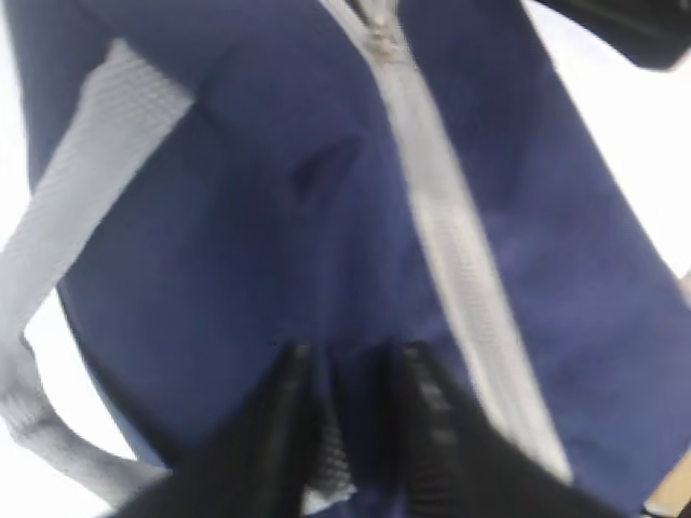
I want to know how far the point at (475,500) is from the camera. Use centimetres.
6.5 cm.
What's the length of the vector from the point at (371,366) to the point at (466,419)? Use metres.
0.042 m.
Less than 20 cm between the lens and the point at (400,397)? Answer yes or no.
Yes.
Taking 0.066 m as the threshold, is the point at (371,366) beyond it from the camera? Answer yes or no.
Yes.
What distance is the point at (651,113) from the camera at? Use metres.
0.431 m.
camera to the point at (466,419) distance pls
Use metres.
0.083 m.
